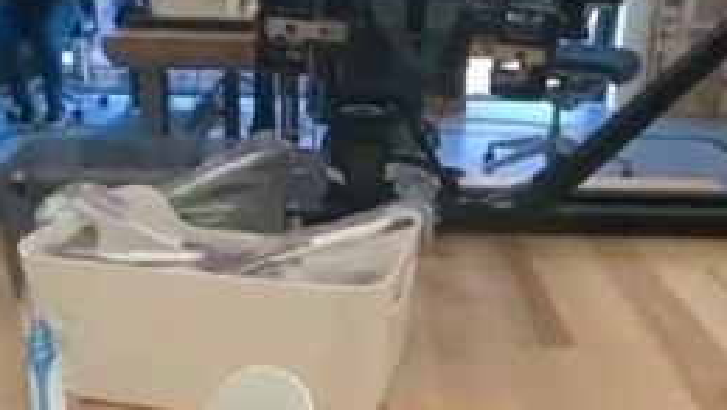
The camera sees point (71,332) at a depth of 455 mm.
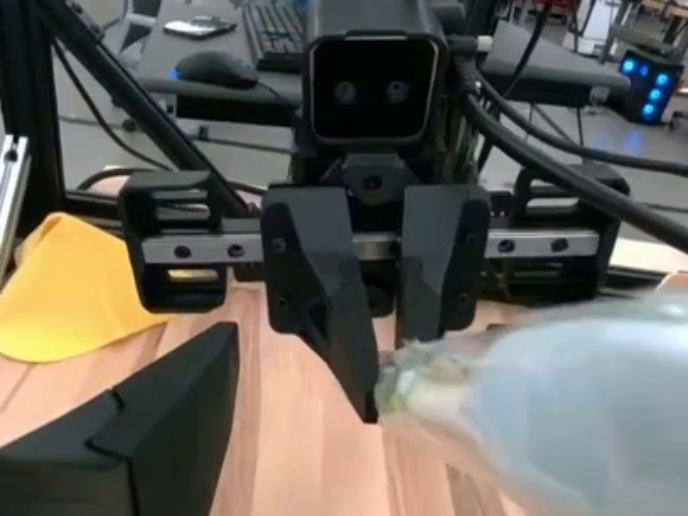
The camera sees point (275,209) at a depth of 182 mm.
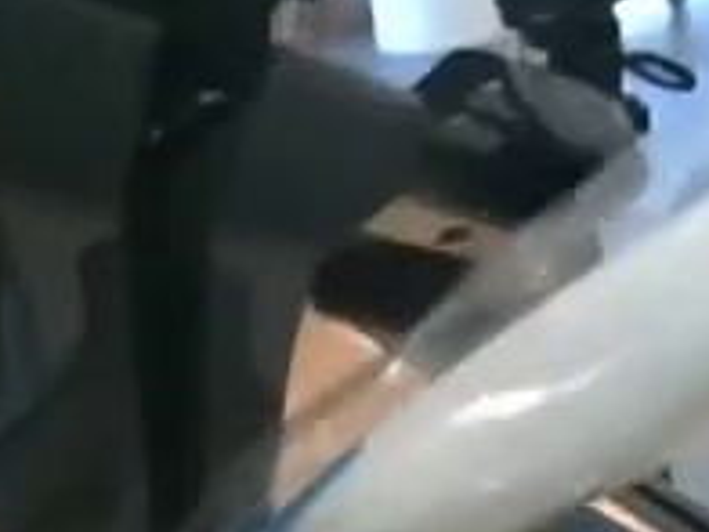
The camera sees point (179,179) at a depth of 142 mm.
